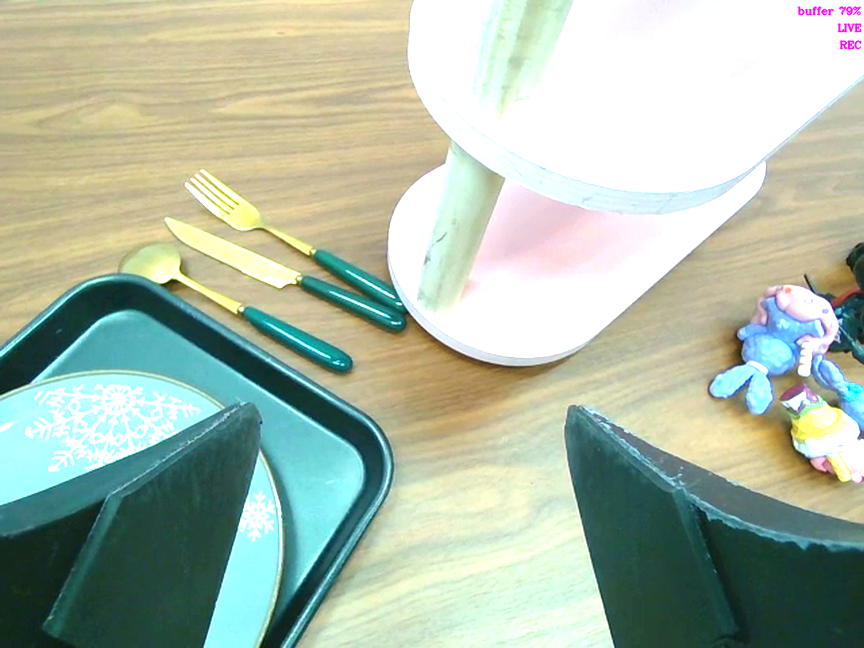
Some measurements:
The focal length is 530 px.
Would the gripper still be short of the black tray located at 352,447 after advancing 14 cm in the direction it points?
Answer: no
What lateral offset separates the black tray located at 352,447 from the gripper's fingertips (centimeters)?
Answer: 4.7 cm to the left
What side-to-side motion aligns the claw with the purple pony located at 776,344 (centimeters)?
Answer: 25.5 cm to the right
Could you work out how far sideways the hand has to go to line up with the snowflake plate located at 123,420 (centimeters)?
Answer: 17.8 cm to the left
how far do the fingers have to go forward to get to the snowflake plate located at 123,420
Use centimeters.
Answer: 8.5 cm
